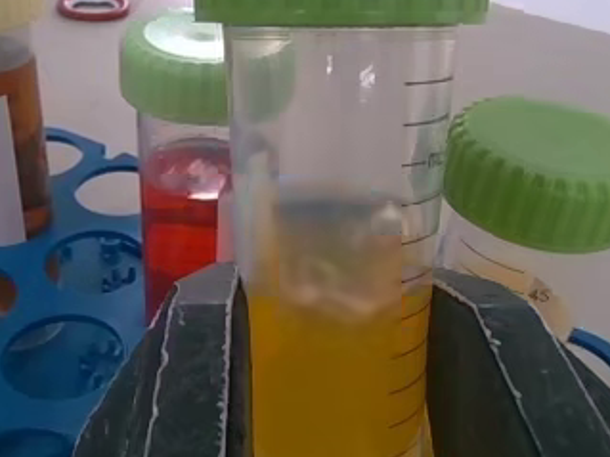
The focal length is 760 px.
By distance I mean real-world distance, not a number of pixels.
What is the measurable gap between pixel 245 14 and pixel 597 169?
0.081 m

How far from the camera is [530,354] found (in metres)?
0.074

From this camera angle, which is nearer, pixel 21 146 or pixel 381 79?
pixel 381 79

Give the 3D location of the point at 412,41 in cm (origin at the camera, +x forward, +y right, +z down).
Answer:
(7.8, 1.1, -1.9)

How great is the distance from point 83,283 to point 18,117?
0.167 feet

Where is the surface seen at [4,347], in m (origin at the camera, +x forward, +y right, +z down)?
(0.181, -0.073, 0.029)

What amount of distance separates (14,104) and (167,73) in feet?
0.208

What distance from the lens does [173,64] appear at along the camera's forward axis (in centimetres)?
14.8

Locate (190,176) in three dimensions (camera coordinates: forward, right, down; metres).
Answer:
(0.163, -0.025, -0.011)

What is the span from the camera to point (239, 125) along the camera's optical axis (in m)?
0.087

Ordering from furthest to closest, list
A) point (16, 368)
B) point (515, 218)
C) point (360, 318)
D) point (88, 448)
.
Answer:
point (16, 368)
point (515, 218)
point (360, 318)
point (88, 448)

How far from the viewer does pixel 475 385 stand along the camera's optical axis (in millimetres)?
79

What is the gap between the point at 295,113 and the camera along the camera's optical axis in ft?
0.267

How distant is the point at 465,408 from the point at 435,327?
14mm

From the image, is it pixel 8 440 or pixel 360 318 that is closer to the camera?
pixel 360 318

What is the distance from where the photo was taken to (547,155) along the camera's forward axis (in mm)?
134

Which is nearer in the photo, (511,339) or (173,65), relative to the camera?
(511,339)

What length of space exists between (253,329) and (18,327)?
4.63 inches

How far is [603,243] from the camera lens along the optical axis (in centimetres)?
13.4

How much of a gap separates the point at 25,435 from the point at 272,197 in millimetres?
107

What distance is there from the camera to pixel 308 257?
86 mm

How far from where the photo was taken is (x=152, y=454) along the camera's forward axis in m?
0.061

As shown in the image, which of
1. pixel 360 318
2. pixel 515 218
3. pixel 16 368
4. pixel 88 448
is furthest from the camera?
pixel 16 368
